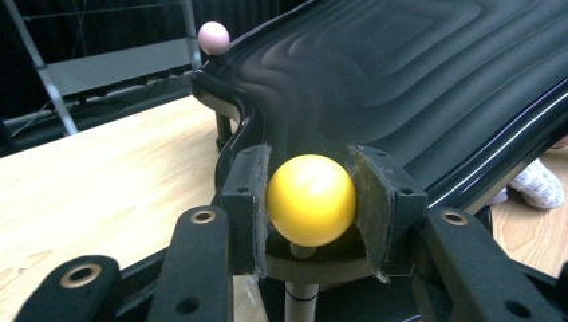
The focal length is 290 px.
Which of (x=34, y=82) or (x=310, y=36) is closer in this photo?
(x=310, y=36)

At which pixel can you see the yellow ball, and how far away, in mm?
(311,200), 85 mm

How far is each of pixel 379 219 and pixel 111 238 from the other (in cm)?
25.1

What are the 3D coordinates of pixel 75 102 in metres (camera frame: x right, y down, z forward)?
(-1.289, -0.363, 1.783)

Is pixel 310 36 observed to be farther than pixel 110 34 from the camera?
No

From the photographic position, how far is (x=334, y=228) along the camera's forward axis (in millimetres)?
87

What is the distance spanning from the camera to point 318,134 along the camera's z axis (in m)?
0.166

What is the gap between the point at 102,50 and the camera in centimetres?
162.7

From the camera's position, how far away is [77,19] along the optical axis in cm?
149.3

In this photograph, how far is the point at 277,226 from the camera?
0.298ft

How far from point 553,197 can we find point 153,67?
179.6 centimetres

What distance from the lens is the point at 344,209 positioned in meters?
0.088

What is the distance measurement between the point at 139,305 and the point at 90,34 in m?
1.946

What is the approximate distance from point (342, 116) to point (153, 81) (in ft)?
7.311

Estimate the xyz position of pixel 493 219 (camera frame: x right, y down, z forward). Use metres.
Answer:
(0.196, 0.054, 0.270)

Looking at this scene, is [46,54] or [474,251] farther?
[46,54]

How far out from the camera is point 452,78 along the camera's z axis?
0.529 feet

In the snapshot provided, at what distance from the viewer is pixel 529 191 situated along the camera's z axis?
0.897ft
